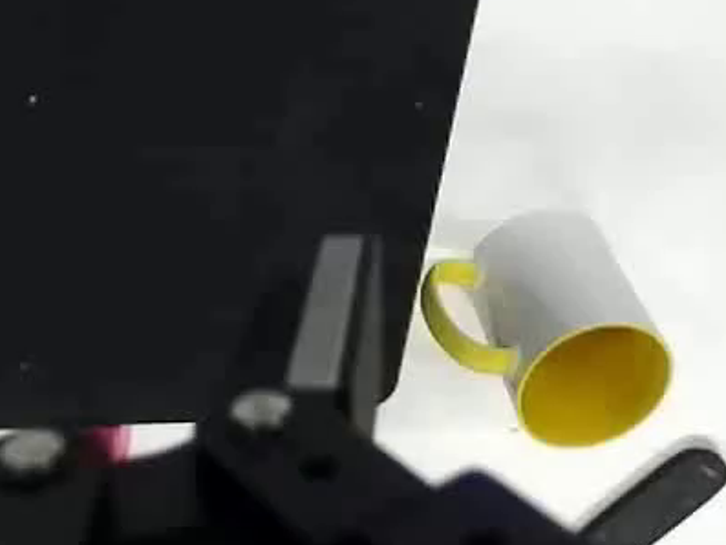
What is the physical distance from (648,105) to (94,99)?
10.55 inches

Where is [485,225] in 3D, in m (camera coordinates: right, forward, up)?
(0.063, 0.687, 0.024)

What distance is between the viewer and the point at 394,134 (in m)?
0.637

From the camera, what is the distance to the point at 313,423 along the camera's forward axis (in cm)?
11.8

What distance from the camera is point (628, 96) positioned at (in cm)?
65.4

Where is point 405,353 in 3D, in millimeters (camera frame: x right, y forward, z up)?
(24, 729, -43)

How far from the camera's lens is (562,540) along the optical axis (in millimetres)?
95

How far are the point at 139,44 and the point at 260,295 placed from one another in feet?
0.503

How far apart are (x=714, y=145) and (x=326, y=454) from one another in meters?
0.605

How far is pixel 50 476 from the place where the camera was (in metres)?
0.108

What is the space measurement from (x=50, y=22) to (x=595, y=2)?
0.245m

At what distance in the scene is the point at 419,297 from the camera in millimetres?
686

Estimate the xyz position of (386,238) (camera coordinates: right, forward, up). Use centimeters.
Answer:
(1.3, 67.6, 1.8)

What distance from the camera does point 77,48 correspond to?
57.8cm

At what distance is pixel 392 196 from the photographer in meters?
0.660

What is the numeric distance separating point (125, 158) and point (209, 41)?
7.0 centimetres

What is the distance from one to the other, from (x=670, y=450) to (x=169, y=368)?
0.316m

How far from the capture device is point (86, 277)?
65.3 cm
